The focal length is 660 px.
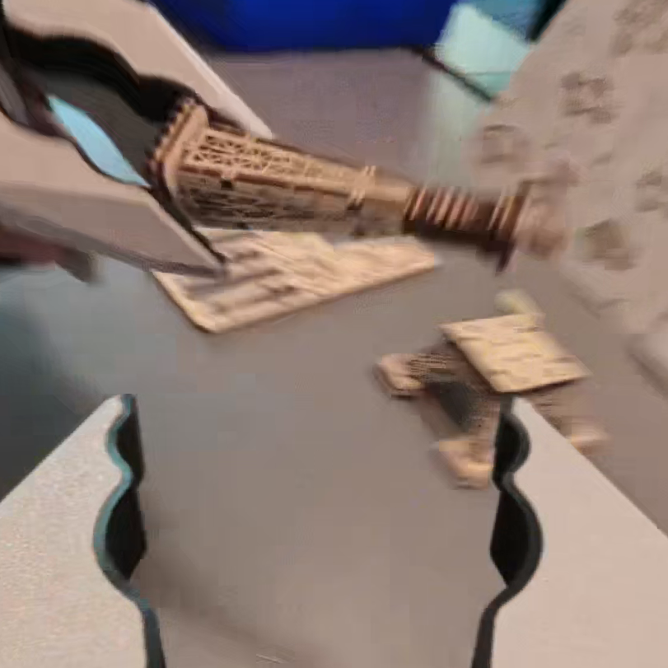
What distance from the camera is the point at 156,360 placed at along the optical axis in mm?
314

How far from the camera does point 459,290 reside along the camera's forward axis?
0.417 metres

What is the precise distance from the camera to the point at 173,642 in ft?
0.678

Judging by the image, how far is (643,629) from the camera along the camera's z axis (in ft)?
0.241

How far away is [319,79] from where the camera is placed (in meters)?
0.637

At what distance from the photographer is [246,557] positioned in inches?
9.40

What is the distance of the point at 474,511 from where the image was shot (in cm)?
28.2

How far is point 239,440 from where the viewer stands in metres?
0.285

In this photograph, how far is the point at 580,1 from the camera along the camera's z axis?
0.456 metres
